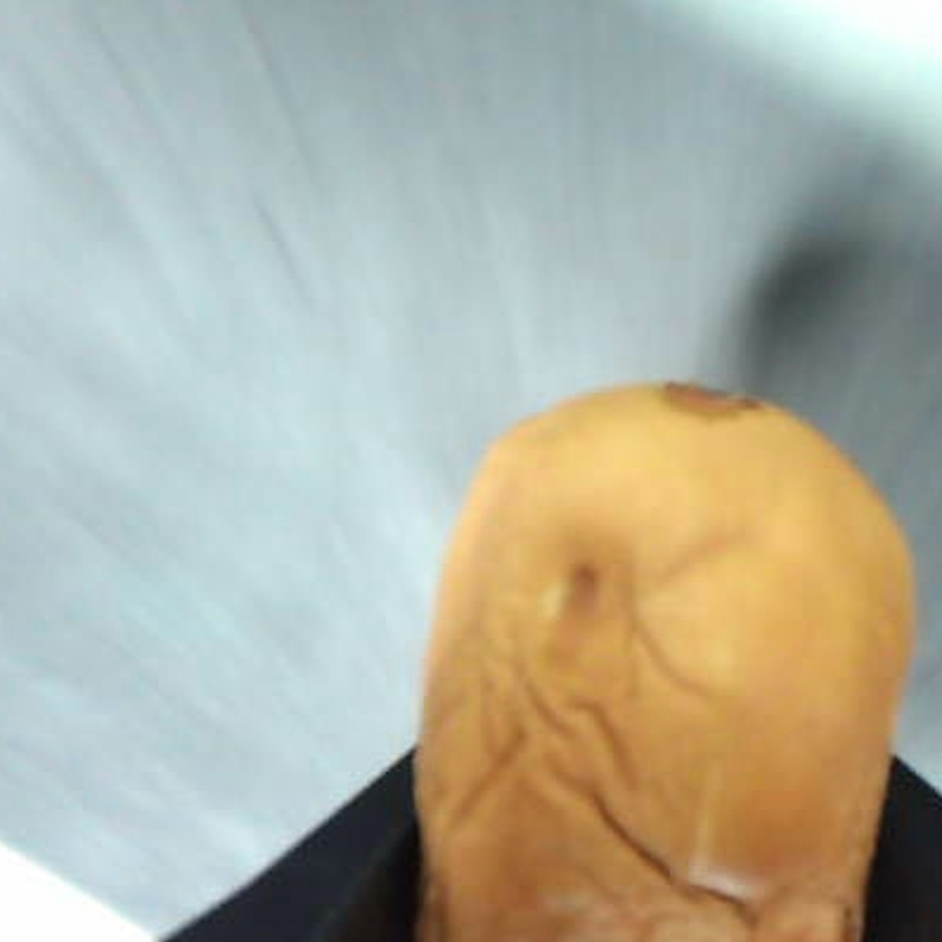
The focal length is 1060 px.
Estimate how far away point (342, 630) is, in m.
0.187
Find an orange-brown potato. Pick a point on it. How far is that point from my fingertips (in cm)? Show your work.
Where the fingertips would meet: pixel (640, 759), depth ~ 12.3 cm
Orange-brown potato: pixel (673, 642), depth ~ 8.3 cm
Ahead = object depth - fingertip depth = 8.3 - 12.3 = -4.0 cm
Right of the fingertips ~ 0.2 cm
Down from the fingertips ~ -1.9 cm
Total distance = sqrt(ahead**2 + right**2 + down**2) = sqrt((-4.0)**2 + 0.2**2 + (-1.9)**2) = 4.4 cm
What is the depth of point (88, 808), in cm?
21.4
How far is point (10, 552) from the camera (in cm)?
19.8
